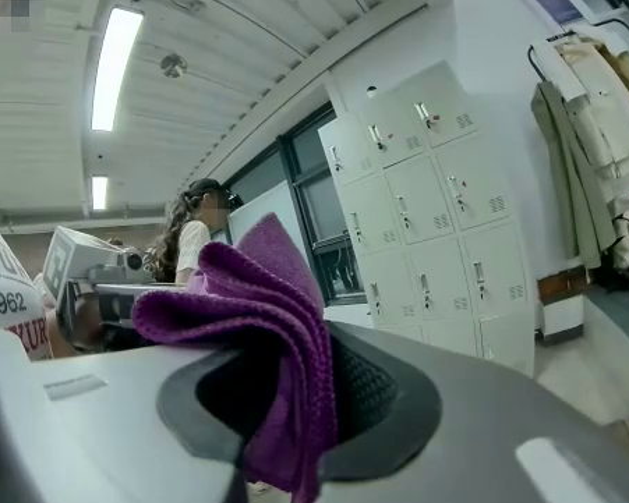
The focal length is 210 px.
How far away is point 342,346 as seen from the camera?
8.3 centimetres

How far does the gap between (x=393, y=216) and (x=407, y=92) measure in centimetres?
73.3

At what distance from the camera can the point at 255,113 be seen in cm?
220.4

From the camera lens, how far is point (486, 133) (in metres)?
0.781

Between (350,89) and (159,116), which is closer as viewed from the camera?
(350,89)

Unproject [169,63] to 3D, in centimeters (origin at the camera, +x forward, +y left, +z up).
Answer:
(91.1, 100.6, 125.2)

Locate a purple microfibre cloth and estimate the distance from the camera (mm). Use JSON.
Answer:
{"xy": [261, 325], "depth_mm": 78}

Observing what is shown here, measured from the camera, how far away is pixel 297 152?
251.1 cm

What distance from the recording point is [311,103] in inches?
79.17

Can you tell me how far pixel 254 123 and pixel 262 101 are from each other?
297 mm

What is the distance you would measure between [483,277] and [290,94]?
235.2 cm

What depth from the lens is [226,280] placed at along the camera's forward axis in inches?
3.39

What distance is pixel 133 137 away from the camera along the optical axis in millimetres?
1874

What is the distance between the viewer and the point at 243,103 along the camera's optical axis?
2077 millimetres

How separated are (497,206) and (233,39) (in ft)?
7.525

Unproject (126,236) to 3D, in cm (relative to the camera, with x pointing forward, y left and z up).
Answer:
(363.6, 405.8, 19.6)

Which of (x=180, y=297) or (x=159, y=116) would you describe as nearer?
(x=180, y=297)

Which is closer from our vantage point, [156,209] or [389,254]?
[389,254]
